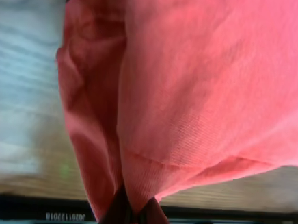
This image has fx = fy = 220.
depth to pixel <9, 193> (inches):
9
farther from viewpoint pixel <115, 201> vs pixel <226, 215>:
pixel <226, 215>
camera depth of pixel <36, 92> (inches):
6
farther from viewpoint pixel <17, 174> vs pixel <252, 207>:
pixel <252, 207>
d(pixel <115, 201>, pixel <226, 215>) (inches):
16
pixel <63, 141> depth value (inches):
7
range pixel <17, 174> to pixel <36, 92> (inches):
4
